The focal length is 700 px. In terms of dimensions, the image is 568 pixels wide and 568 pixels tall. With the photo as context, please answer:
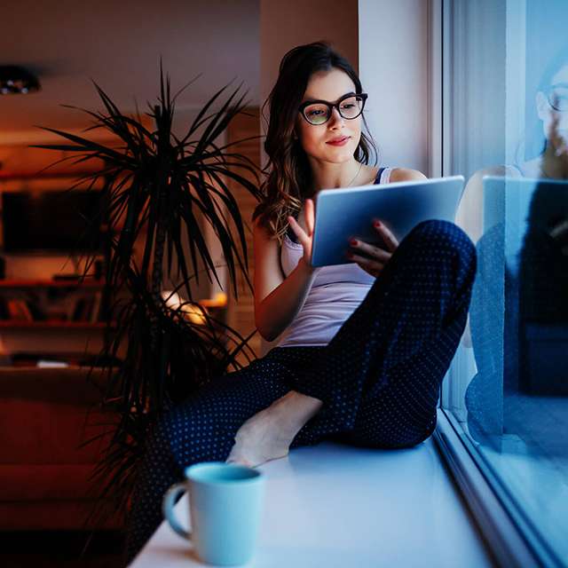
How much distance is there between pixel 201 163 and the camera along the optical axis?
2031mm

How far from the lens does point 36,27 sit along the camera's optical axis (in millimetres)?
3912

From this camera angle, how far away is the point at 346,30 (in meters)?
2.37

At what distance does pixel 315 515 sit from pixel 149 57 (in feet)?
13.0

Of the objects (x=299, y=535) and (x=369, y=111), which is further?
(x=369, y=111)

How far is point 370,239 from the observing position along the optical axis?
1312 mm

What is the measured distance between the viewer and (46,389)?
247 cm

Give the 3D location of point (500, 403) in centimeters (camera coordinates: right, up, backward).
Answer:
(44, -24, -142)

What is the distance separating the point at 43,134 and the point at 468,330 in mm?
5930

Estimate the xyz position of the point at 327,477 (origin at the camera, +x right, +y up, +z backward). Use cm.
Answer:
(8, -34, -122)

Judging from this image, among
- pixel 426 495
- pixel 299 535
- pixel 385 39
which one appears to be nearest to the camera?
pixel 299 535

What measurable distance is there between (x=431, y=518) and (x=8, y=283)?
21.1ft

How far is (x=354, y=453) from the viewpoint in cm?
138

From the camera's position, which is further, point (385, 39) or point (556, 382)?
point (385, 39)

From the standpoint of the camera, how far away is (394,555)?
35.7 inches

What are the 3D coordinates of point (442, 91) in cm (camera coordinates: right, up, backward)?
(42, 51, -187)

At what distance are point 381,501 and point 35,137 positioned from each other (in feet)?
21.3

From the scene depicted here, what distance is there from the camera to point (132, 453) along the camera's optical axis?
2.14 metres

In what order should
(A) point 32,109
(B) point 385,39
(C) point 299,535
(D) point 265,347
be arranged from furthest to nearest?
(A) point 32,109, (D) point 265,347, (B) point 385,39, (C) point 299,535

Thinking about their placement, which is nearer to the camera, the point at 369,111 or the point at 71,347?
the point at 369,111

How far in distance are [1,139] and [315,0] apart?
17.6 ft

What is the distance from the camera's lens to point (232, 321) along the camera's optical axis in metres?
5.62

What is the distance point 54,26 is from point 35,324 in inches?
138
